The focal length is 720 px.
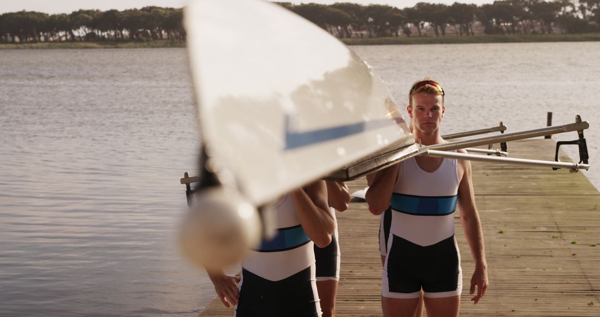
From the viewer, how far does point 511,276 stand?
28.5 ft

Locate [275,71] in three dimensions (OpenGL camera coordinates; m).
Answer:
(-0.05, 0.19, -1.60)

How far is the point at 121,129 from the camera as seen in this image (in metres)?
34.7

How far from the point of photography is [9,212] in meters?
18.0

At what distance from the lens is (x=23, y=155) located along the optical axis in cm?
2697

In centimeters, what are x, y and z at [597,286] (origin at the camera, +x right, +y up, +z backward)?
(338, -146, -819)

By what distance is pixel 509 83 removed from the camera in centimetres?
6431

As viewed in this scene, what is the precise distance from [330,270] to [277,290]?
1.57 metres

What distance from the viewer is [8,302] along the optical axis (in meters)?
12.3

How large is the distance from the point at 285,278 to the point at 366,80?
1978 mm

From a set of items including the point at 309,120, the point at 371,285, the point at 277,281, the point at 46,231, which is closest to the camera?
the point at 309,120

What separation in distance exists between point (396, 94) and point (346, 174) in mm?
48098

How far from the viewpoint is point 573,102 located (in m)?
47.4

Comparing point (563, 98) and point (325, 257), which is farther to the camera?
point (563, 98)

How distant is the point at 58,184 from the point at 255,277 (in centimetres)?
1870

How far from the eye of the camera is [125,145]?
28.9m

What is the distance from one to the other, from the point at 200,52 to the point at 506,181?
15304 millimetres

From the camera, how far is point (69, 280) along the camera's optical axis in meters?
13.2

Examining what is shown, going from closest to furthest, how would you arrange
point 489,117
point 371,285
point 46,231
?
point 371,285
point 46,231
point 489,117

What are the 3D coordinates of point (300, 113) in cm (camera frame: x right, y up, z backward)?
(0, 10, -159)

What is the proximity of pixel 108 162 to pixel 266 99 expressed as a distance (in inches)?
959

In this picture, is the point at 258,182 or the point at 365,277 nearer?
the point at 258,182

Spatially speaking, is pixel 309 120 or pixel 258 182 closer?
pixel 258 182
